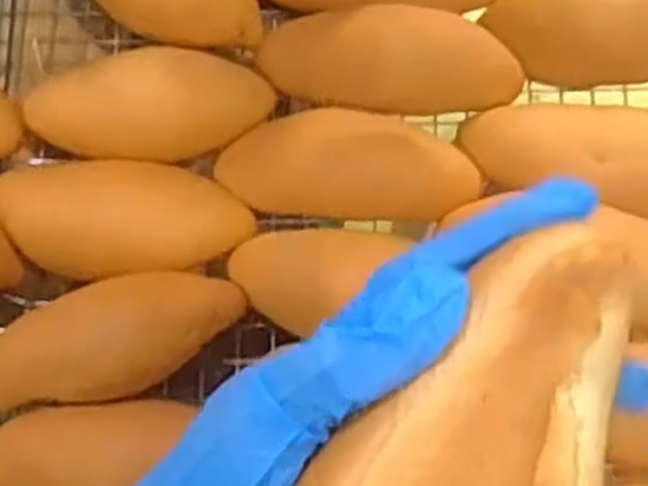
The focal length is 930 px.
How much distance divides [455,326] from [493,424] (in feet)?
0.083

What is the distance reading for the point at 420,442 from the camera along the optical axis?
0.722ft

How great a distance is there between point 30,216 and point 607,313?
0.377m

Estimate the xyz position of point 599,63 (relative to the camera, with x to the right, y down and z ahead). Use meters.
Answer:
(0.171, -0.113, 0.578)

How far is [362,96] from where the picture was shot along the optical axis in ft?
1.796

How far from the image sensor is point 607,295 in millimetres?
233

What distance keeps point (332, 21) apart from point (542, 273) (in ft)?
1.144

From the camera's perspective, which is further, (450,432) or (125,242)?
(125,242)

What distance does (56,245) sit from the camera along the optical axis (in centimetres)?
53.3

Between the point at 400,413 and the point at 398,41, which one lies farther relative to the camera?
the point at 398,41

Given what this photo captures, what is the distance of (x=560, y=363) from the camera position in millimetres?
233

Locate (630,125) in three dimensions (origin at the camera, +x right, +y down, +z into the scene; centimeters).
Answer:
(17.2, -6.6, 52.2)

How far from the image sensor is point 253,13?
567 mm

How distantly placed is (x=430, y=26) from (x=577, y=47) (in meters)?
0.104

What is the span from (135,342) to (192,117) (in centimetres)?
13.2

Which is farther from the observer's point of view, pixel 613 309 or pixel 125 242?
pixel 125 242

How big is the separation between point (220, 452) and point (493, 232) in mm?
91

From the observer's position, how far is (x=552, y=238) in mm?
232

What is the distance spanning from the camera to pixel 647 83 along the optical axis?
0.580m

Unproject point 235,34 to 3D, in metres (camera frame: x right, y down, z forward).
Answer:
(-0.054, -0.126, 0.556)

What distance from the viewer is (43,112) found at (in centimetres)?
52.8
